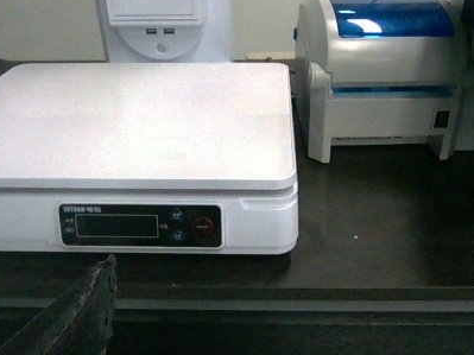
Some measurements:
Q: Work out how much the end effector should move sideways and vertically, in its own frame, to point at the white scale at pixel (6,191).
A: Left by 21.8 cm, down by 14.1 cm
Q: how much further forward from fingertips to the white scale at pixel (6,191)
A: 24.4 cm
